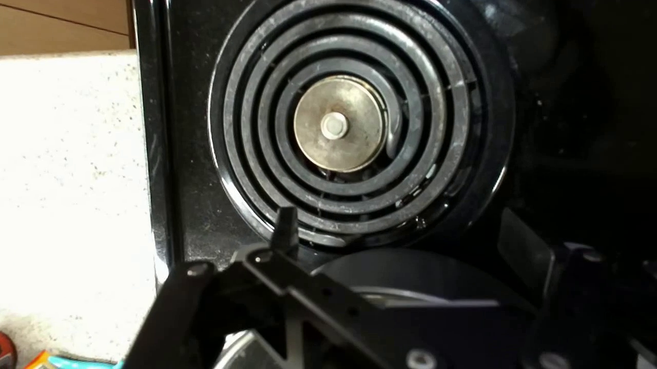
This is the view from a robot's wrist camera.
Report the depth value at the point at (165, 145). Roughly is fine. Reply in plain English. Estimated at 259 mm.
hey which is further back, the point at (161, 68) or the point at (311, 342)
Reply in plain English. It would be the point at (161, 68).
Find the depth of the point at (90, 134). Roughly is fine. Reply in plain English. Roughly 354 mm.
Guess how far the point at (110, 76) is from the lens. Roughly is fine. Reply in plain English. Looks like 336 mm.
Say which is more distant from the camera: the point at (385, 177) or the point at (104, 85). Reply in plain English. The more distant is the point at (104, 85).
